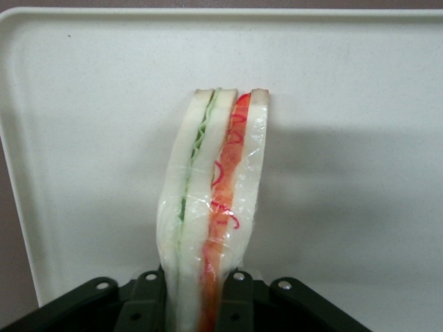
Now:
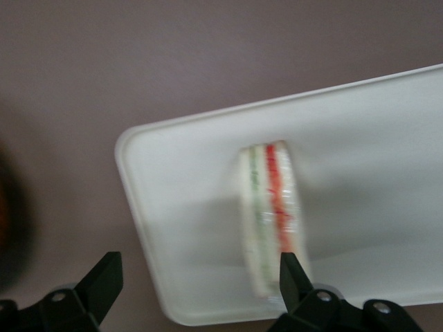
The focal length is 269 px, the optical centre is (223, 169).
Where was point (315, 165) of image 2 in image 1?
[308, 142]
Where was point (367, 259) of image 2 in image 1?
[349, 294]
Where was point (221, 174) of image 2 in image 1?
[160, 126]
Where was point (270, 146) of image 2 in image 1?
[246, 95]
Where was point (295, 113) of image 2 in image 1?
[298, 47]
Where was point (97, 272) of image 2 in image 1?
on the gripper
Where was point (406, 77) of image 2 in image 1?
out of view
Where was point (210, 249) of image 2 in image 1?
[128, 238]
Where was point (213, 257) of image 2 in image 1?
[130, 250]
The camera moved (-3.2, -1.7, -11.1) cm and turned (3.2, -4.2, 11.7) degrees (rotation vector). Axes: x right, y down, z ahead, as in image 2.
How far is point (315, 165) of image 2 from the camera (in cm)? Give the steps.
Match in image 1: (308, 142)
Lens distortion: small
With the camera's turn undone = (308, 142) rotated by (-3.2, 4.2, -11.7) degrees = (324, 138)
Parallax in y = 138 - 165 = -27 px
Pixels from centre = 138 - 169 = -31 px
Depth = (focal length * move down - pixels from centre * move ahead) / parallax = (269 * (-1.7) - (-31) * (-11.1)) / (-27) = (-457.3 - 344.1) / (-27) = -801.4 / (-27) = 29.7 cm
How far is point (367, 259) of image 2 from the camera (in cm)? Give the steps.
Match in image 1: (349, 294)
Lens distortion: small
With the camera's turn undone = (349, 294) rotated by (-3.2, 4.2, -11.7) degrees = (404, 286)
Parallax in x = 404 - 367 = 37 px
Pixels from centre = 404 - 223 = 181 px
Depth = (focal length * move right - pixels from centre * move ahead) / parallax = (269 * (-3.2) - 181 * (-11.1)) / 37 = (-860.8 - (-2009.1)) / 37 = 1148.3 / 37 = 31.0 cm
